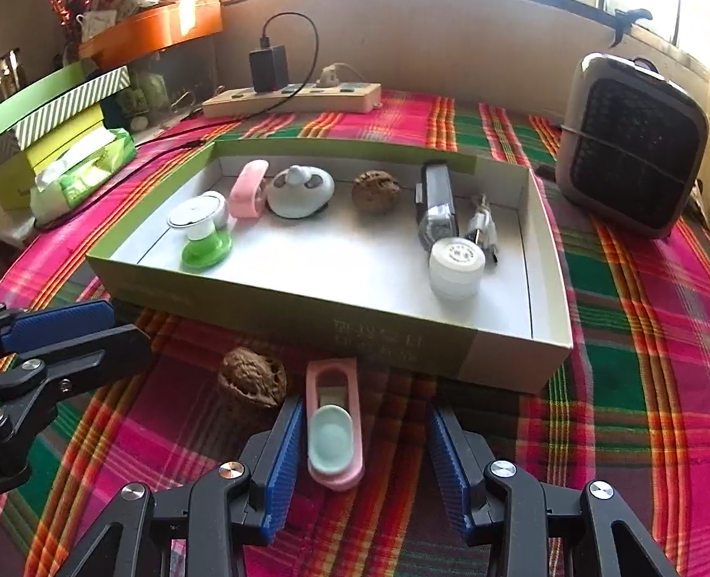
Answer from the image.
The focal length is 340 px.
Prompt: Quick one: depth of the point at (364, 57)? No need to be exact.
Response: 0.47 m

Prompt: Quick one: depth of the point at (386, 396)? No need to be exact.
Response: 0.13 m

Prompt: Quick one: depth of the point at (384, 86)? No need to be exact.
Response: 0.50 m

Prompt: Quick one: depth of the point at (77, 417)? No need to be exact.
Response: 0.12 m

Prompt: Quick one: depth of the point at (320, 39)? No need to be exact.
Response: 0.47 m

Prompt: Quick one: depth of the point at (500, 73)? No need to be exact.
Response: 0.42 m

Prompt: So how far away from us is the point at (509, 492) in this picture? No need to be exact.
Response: 0.06 m

